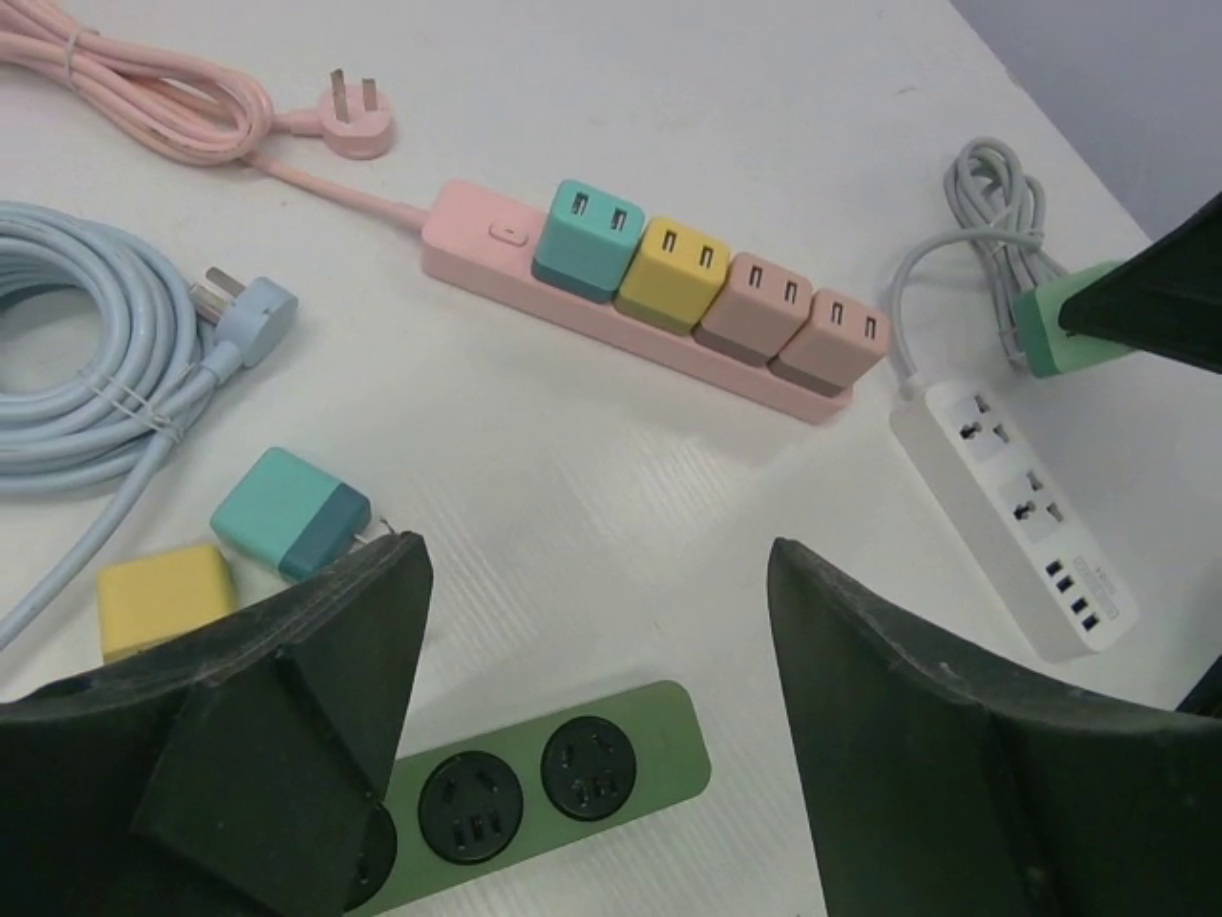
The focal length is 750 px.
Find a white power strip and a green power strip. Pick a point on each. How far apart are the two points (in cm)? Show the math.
White power strip: pixel (1041, 558), depth ≈ 37.8 cm
Green power strip: pixel (655, 715), depth ≈ 29.4 cm
Difference across the image ≈ 20.7 cm
Depth difference = 37.8 - 29.4 = 8.4 cm
Total distance = √(difference across the image² + depth difference²) = √(20.7² + 8.4²) = 22.3 cm
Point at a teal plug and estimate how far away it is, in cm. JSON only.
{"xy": [592, 230], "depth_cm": 31.7}
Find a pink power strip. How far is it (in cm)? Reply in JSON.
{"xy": [482, 234], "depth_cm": 35.4}
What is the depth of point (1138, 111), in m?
0.563
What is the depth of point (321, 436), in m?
0.325
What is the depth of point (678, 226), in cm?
33.3
